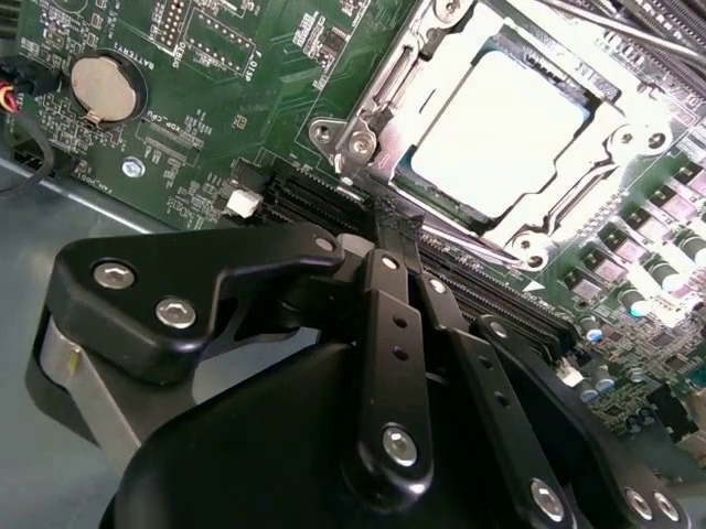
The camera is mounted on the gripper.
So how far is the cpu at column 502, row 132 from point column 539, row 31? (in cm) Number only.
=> 2.9
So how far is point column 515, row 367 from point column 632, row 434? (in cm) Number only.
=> 16.5
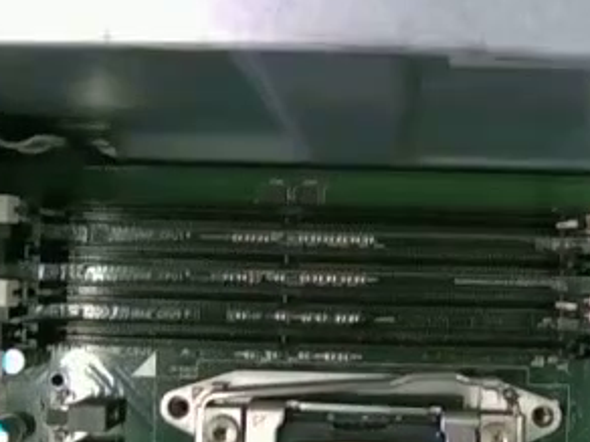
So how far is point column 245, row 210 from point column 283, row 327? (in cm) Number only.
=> 3.2
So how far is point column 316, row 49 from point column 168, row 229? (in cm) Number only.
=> 15.5
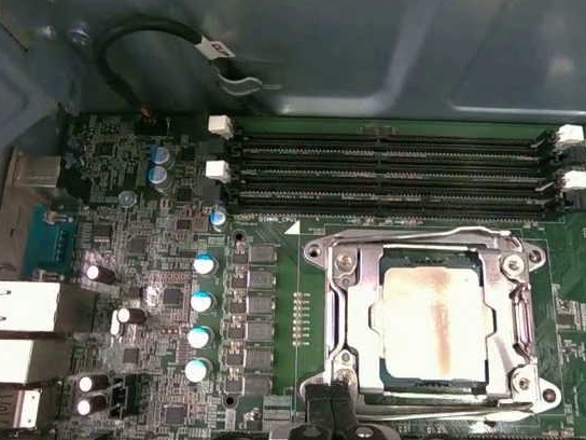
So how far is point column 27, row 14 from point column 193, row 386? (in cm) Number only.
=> 13.7
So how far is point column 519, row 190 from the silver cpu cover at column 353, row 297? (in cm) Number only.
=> 8.7
